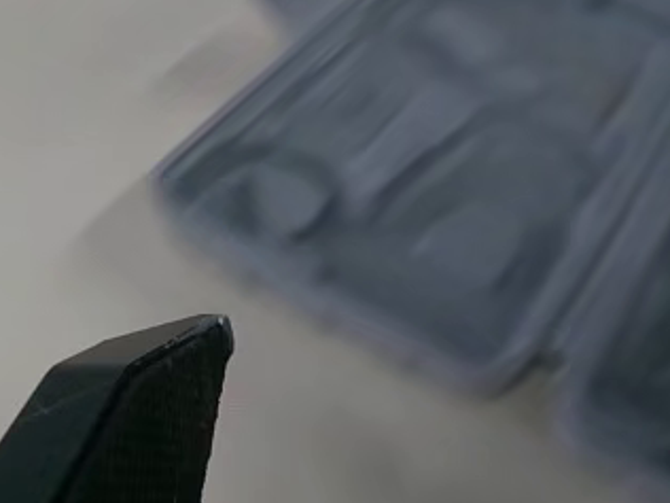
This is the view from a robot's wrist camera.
Question: Where along the depth axis is the case at column 607, row 236, counting from the camera? Reply in plain English.
Answer: 246 mm or so.

Question: Where along the depth axis is the surface at column 656, row 134, counting from the camera? Reply in plain English.
Answer: 276 mm or so.

Question: Where along the depth axis is the surface at column 492, row 75, counting from the camera? Reply in plain English.
Answer: 293 mm or so.

Question: Where along the depth axis is the surface at column 454, row 357, counting from the camera? Reply in plain English.
Answer: 210 mm or so.

Question: Where along the depth axis is the surface at column 488, row 342, counting from the camera? Reply in plain English.
Answer: 227 mm or so.

Question: Where along the depth axis is the surface at column 323, row 291, counting from the camera? Reply in plain English.
Answer: 224 mm or so.

